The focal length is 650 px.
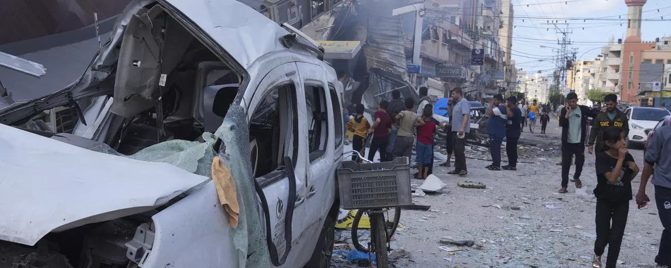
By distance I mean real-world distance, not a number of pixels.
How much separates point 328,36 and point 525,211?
14.6m

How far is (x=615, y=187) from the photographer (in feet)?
20.7

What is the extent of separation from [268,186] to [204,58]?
1732mm

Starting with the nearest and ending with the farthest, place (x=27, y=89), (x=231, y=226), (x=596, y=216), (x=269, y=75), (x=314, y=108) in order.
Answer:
(x=231, y=226)
(x=269, y=75)
(x=314, y=108)
(x=596, y=216)
(x=27, y=89)

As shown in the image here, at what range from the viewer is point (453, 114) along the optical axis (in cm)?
1375

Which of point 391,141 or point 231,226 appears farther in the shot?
point 391,141

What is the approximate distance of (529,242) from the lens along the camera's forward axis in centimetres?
800

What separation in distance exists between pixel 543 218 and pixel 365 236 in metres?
3.40

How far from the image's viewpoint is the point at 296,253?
4.28 meters

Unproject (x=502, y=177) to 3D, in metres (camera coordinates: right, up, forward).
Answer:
(3.46, -0.92, 13.90)

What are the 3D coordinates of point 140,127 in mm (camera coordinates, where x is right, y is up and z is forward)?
(-1391, 45, 4588)

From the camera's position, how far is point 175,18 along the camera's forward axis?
12.2ft

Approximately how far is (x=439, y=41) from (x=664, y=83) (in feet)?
118

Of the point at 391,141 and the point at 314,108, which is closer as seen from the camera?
the point at 314,108

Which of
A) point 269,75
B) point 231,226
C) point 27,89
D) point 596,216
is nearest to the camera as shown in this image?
point 231,226

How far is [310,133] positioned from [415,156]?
10.1m

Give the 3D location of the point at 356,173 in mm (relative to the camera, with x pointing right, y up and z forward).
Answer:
(166, -311, 5188)

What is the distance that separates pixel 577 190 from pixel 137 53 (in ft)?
31.8

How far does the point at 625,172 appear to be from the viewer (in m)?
6.26

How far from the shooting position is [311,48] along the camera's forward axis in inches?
197

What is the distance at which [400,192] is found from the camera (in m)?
5.17

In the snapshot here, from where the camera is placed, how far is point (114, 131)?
14.5 feet

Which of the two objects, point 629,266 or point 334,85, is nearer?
point 334,85
